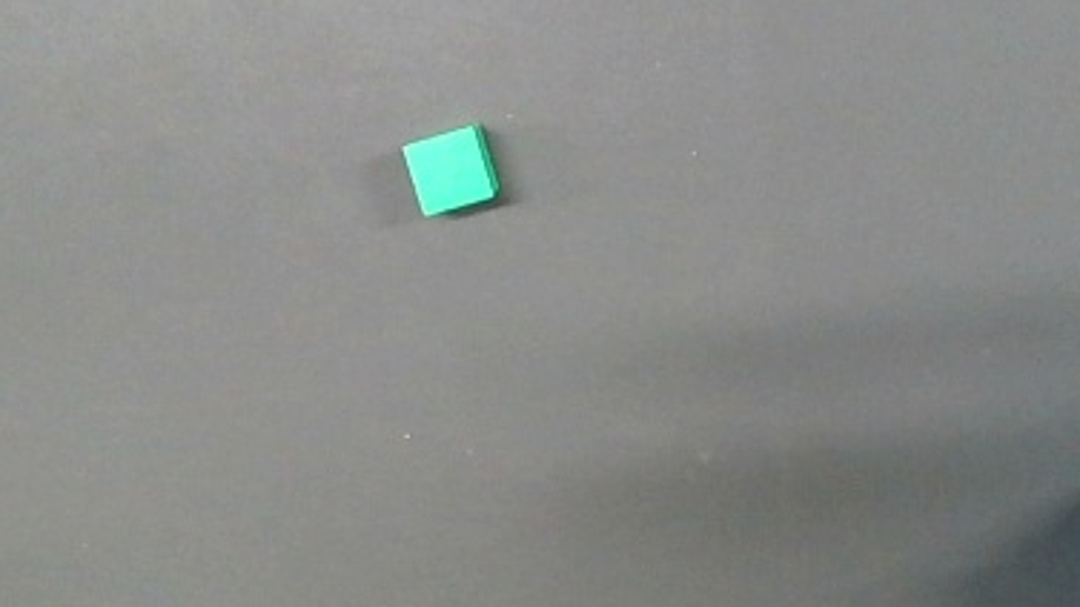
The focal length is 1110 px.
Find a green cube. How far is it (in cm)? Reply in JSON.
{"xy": [448, 167], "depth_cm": 53.2}
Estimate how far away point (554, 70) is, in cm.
55.4
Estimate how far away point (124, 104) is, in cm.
56.1
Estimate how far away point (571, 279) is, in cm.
57.9
